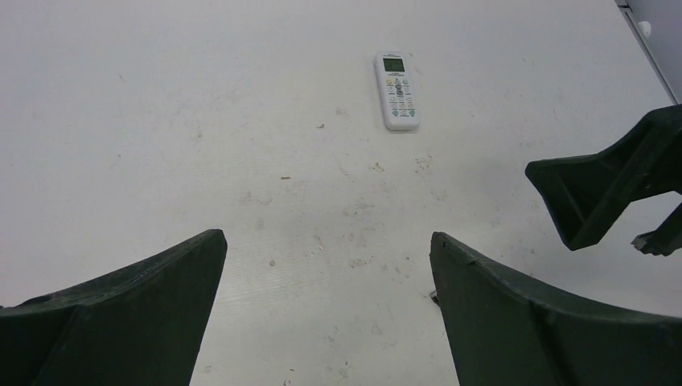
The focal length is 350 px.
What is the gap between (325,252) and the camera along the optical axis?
1.389 feet

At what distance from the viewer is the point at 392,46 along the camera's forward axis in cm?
56.1

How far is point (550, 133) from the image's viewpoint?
55.2 cm

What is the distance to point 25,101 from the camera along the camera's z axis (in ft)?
1.402

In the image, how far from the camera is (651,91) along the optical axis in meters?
0.628

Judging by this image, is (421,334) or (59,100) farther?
(59,100)

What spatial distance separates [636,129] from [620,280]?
1.361 feet

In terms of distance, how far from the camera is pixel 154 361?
9.3cm

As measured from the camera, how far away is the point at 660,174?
0.595ft

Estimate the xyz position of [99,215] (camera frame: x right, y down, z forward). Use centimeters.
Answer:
(-27.5, 2.0, 39.5)

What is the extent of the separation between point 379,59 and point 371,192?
0.209 m

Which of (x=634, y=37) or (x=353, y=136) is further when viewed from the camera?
(x=634, y=37)

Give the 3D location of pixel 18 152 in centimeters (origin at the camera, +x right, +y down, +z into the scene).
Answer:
(-37.7, -5.3, 40.4)

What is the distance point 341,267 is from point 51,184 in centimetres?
35.0

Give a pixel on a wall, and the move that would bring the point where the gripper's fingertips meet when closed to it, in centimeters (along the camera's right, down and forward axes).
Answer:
[655, 32], offset (65.9, -35.7, 56.2)

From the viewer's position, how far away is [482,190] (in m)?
0.492

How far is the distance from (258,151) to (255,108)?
6.6 cm

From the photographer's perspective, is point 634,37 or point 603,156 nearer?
point 603,156
